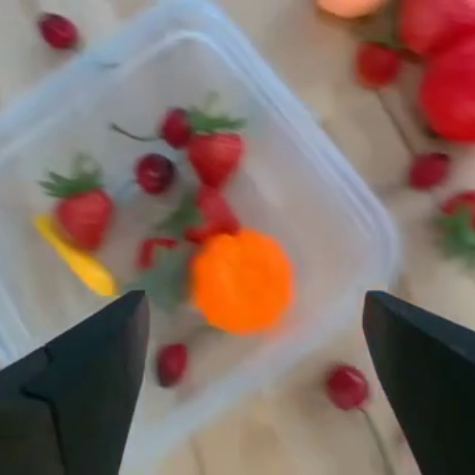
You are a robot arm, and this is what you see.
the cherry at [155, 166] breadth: 2.2 centimetres.
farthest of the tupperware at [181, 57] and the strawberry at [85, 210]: The tupperware.
